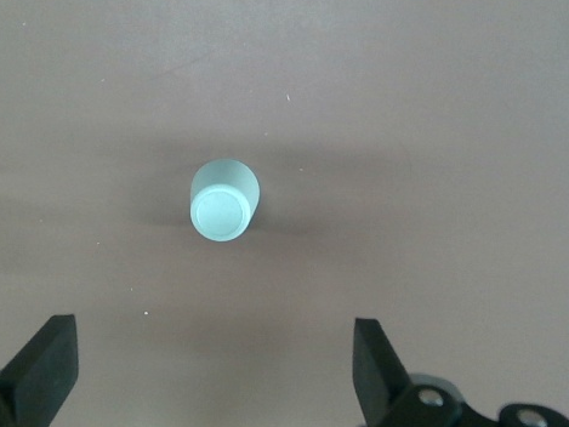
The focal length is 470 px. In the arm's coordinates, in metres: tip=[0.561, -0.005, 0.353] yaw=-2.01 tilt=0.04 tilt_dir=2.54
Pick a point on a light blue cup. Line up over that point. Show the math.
Light blue cup: at (226, 187)
Spot straight below the gripper: (240, 164)
Offset right in the image ≈ -0.013 m
Offset up in the image ≈ -0.010 m
Image right, in the arm's axes = (cos(yaw), sin(yaw)) = (cos(-2.01), sin(-2.01)) = (-0.425, -0.905)
Image up, in the arm's axes = (-sin(yaw), cos(yaw)) = (0.905, -0.425)
Move = offset right × image right + offset up × image up = -0.013 × (-0.425, -0.905) + (-0.010) × (0.905, -0.425) = (-0.004, 0.016) m
New position = tip + move = (0.561, -0.005) + (-0.004, 0.016) = (0.557, 0.011) m
Length of the move = √((-0.004)² + 0.016²) = 0.016 m
Lined up to begin with (within 0.02 m)? 0.016 < 0.02, so yes
